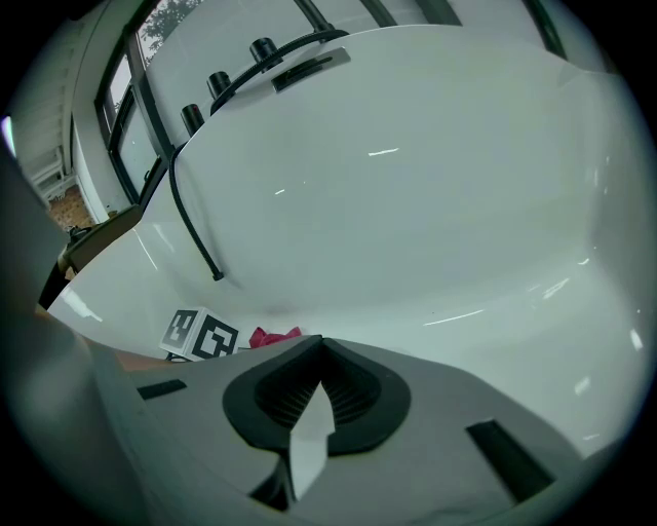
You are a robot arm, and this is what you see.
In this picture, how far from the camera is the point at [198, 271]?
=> The point at [198, 271] has a depth from the camera of 13.6 inches.
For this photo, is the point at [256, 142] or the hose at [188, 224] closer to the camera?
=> Checking the point at [256, 142] against the hose at [188, 224], the one with less depth is the point at [256, 142].
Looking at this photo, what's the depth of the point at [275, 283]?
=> The camera is separated from the point at [275, 283] by 11.5 inches.
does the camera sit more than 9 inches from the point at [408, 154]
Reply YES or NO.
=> NO
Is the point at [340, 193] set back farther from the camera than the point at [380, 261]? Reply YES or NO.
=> NO
